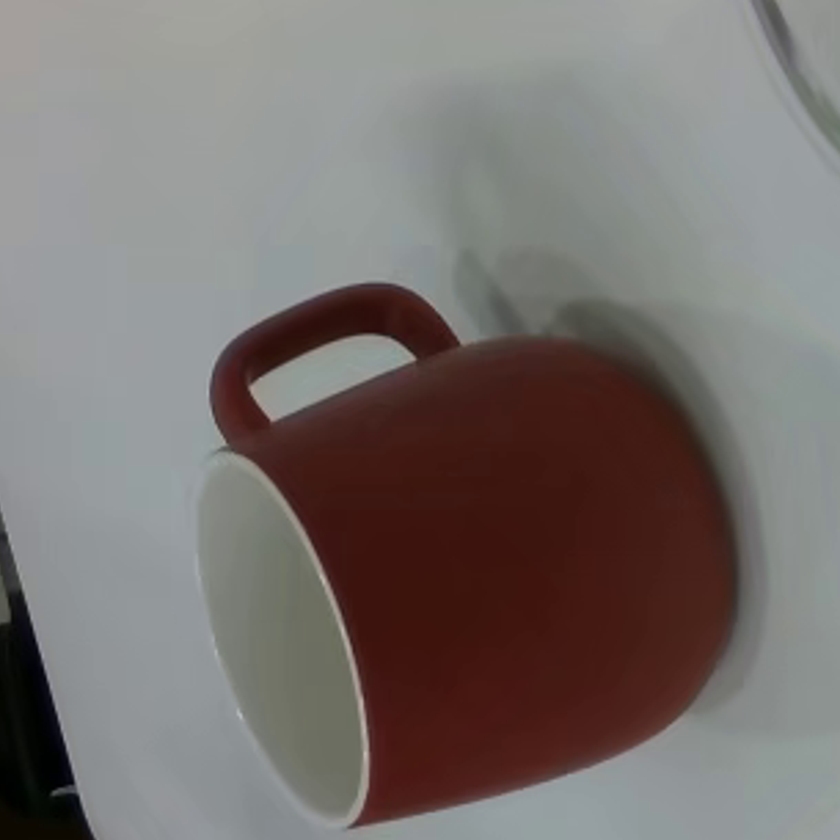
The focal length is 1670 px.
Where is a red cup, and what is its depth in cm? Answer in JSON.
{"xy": [466, 560], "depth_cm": 30.6}
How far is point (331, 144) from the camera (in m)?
0.443
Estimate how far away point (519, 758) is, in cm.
32.8
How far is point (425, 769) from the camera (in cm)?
31.4
